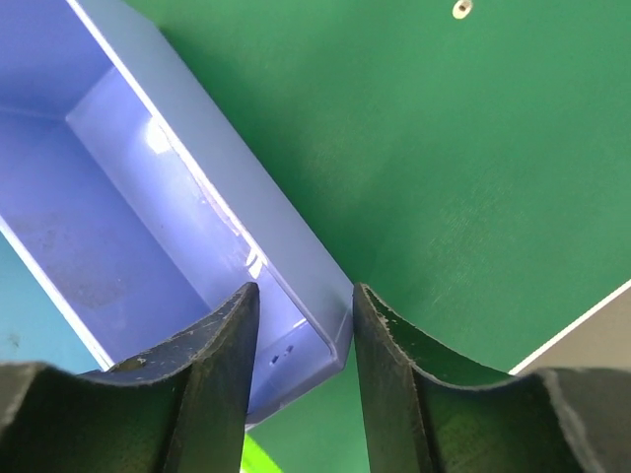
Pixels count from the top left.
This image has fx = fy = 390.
**How much is the distance from point 56,163 to the large green binder at 444,148?**
17.4 cm

**i need the depth for point 432,377**
6.4 cm

**Estimate depth: point 56,163.**
17.5 cm

